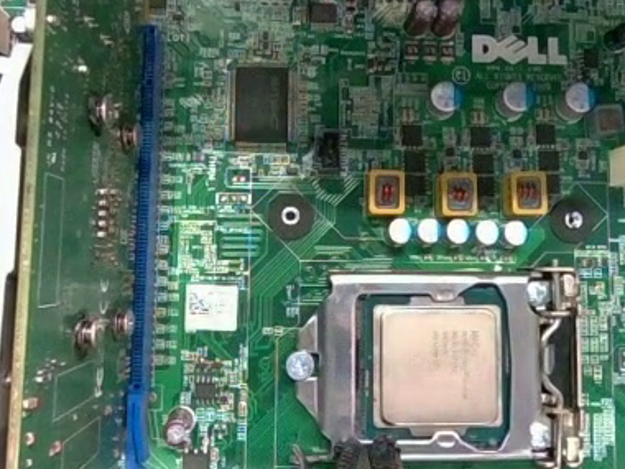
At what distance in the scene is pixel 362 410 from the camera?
6.46 inches

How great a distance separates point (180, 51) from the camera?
171 mm

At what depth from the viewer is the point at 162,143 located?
6.68 inches

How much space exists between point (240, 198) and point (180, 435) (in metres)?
0.06

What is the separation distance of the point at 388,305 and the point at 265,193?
1.69 inches

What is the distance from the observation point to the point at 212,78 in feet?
0.56

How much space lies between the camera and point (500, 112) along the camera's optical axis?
17.2 centimetres

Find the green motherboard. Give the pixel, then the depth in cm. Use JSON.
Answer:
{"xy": [295, 155], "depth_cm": 17.1}

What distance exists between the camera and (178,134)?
0.558 feet

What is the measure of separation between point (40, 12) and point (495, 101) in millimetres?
116

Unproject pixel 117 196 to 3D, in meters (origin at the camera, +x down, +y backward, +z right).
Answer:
(-0.008, -0.140, -0.042)

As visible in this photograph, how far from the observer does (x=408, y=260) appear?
0.558 feet

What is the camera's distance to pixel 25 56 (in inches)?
4.01

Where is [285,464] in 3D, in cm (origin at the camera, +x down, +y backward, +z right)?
(5.8, -16.6, -0.7)

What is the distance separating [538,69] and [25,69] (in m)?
0.13
